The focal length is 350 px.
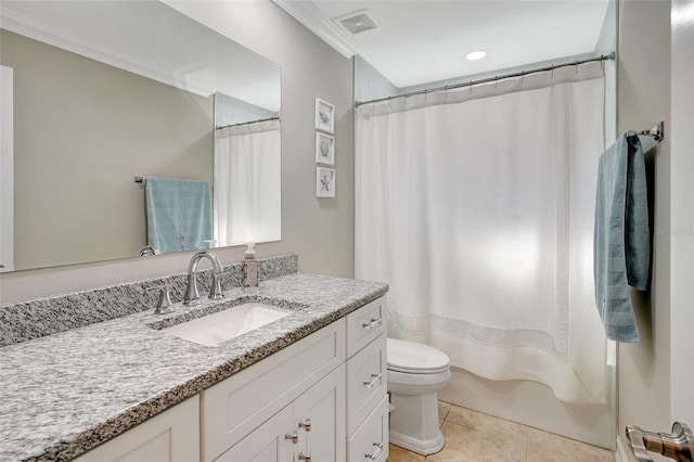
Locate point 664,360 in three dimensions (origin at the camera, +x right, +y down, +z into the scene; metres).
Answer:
(0.97, 0.40, 1.06)

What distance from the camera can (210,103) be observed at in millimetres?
1481

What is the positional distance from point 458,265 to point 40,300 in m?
1.99

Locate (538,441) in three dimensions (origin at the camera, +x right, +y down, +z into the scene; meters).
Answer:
(1.09, 1.20, 1.97)

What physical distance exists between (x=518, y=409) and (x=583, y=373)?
1.57 feet

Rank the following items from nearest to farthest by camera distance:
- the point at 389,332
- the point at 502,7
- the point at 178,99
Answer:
the point at 178,99 → the point at 502,7 → the point at 389,332

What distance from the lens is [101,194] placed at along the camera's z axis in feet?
3.66

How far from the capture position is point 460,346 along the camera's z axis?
2.22 m

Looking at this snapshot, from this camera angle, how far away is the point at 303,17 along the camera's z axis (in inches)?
76.8

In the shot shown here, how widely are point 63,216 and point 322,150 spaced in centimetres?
140

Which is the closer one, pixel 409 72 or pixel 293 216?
pixel 293 216

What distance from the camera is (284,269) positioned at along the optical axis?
1.84 metres

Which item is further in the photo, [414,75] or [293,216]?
[414,75]

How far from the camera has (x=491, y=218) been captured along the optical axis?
209 cm

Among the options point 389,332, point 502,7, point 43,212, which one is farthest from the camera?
point 389,332

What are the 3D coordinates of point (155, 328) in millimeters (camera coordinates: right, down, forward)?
(-593, 301, 1076)

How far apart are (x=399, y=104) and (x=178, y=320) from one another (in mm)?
1930

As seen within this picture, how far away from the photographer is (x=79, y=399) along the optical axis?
0.63m

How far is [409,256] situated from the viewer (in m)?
2.36

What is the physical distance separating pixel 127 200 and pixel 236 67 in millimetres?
815

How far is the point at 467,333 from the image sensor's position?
219 centimetres

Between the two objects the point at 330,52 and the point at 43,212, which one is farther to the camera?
the point at 330,52

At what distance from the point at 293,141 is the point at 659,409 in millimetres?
1878
